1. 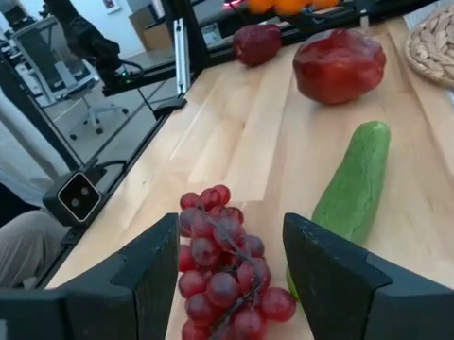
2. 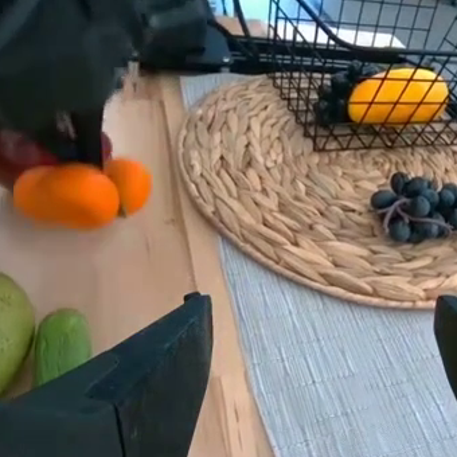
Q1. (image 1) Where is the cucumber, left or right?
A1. Right

